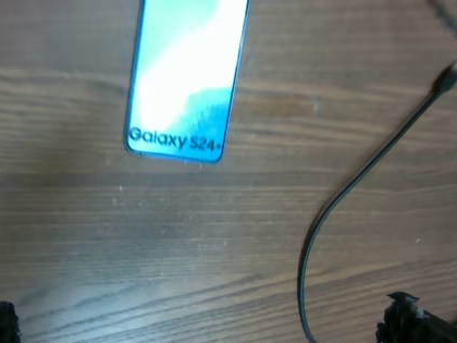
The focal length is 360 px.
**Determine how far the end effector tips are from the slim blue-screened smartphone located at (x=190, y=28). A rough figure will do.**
From the end effector fingertips to the slim blue-screened smartphone located at (x=190, y=28) it is 0.21 m.

